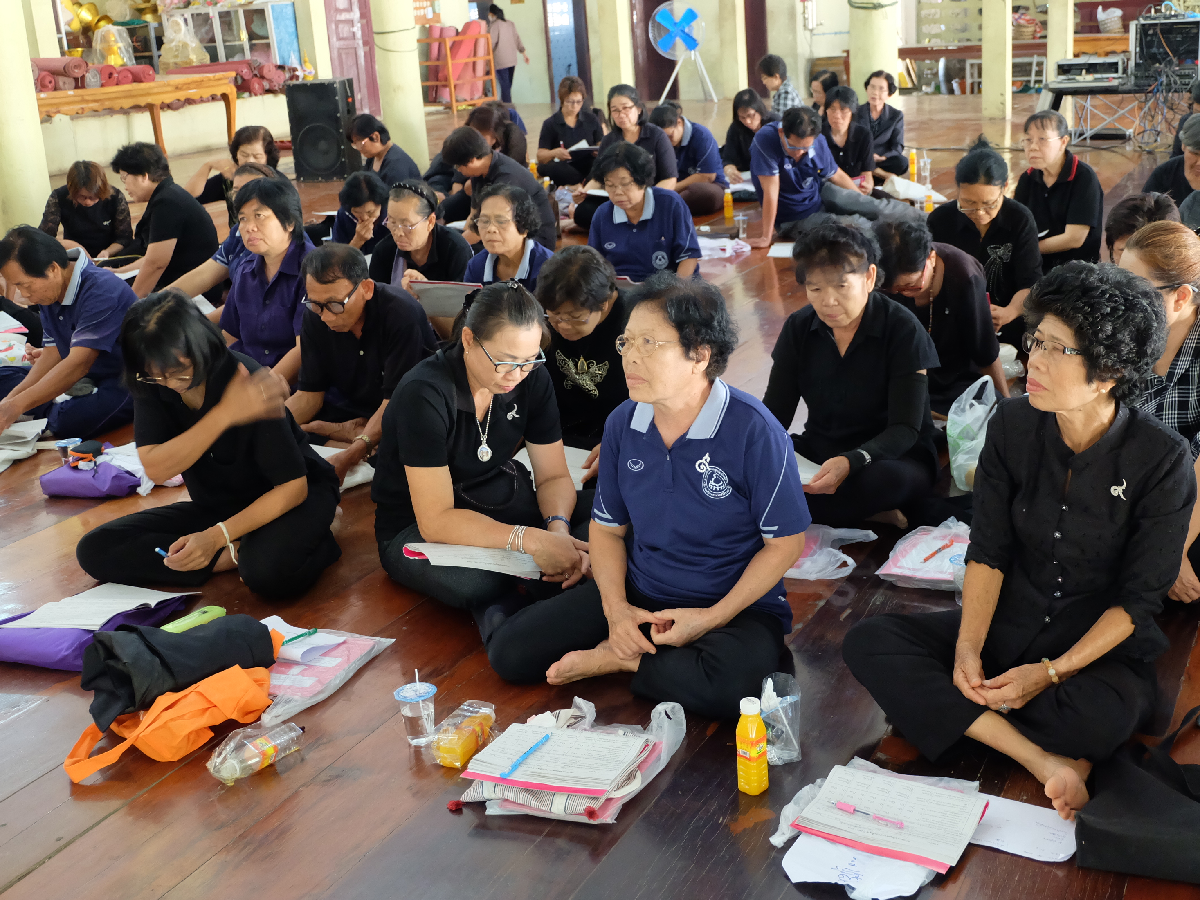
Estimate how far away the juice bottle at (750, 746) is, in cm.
249.9
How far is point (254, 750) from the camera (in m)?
2.46
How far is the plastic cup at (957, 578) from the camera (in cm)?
317.4
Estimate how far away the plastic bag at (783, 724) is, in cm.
255.8
